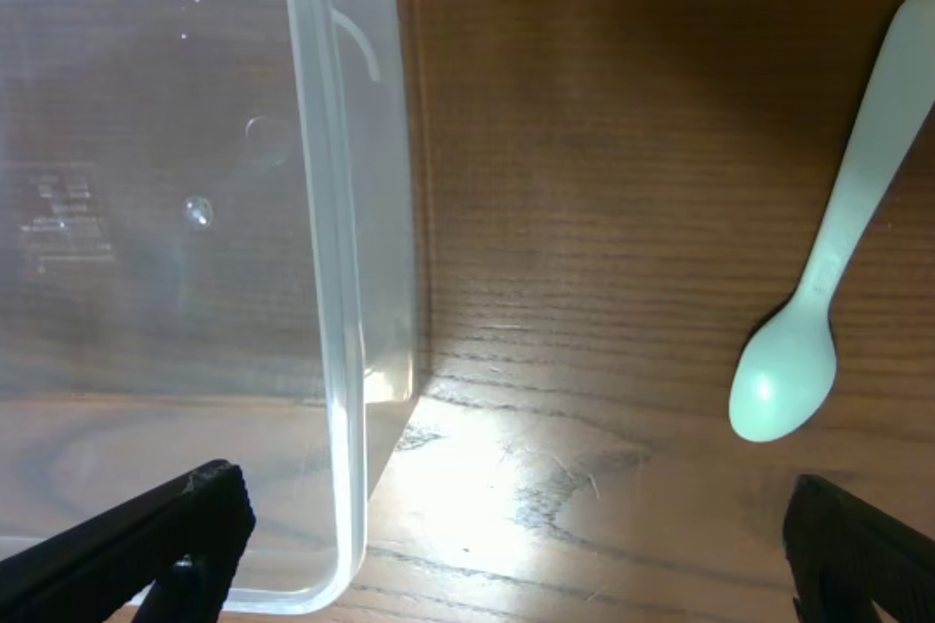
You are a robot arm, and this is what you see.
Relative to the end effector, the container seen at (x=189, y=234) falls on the left.
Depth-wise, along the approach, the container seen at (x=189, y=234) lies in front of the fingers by 14.1 centimetres.
